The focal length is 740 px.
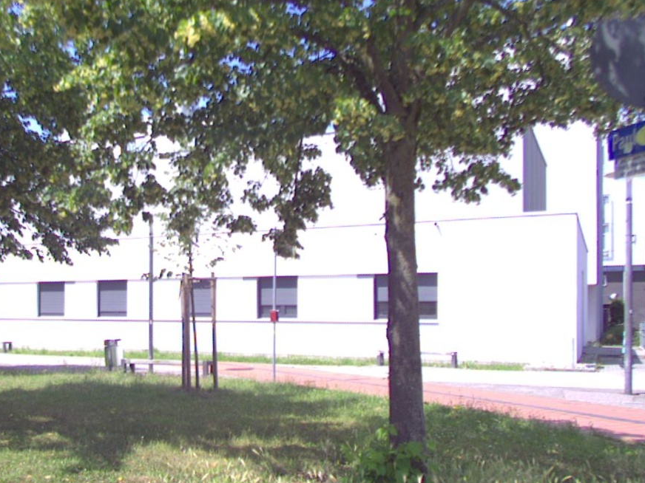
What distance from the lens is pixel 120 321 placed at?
28538 millimetres

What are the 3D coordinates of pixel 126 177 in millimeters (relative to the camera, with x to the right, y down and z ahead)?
(-1718, -560, 6376)

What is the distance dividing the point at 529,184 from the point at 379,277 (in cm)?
1960

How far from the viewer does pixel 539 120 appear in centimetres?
662

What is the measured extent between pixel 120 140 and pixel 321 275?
1858 cm

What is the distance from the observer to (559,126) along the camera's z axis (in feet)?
21.0

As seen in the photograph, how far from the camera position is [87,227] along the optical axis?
9.12m

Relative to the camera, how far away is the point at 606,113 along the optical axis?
600cm

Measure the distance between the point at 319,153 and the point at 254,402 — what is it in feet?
16.9

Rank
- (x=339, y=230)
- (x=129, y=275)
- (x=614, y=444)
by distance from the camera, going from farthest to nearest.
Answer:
(x=129, y=275) > (x=339, y=230) > (x=614, y=444)

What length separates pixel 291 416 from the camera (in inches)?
389

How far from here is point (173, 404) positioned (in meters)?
10.9

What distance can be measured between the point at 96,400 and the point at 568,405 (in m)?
7.50

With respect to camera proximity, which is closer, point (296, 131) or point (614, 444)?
point (296, 131)

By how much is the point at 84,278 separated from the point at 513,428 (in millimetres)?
23176

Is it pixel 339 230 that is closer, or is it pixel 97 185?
pixel 97 185

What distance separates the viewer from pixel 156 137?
6.68 m

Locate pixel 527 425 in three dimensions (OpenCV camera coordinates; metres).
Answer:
(2.42, 2.20, 9.58)

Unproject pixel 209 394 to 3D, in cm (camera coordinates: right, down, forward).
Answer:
(-189, 250, 1228)

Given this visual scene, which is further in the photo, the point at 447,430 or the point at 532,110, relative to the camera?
the point at 447,430

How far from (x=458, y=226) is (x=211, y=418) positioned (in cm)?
1637

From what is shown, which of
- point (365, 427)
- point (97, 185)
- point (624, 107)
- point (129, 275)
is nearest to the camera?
point (624, 107)

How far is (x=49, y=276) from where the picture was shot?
2972 cm
